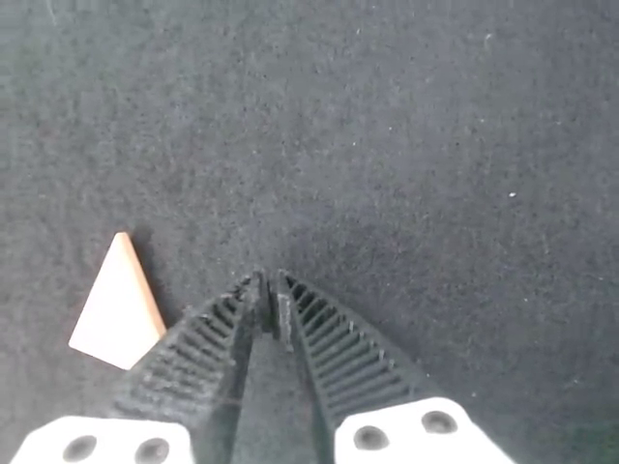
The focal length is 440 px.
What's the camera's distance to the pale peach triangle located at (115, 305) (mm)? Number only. 130
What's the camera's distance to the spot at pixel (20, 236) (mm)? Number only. 134
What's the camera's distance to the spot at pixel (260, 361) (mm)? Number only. 133
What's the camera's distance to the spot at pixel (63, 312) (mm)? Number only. 135
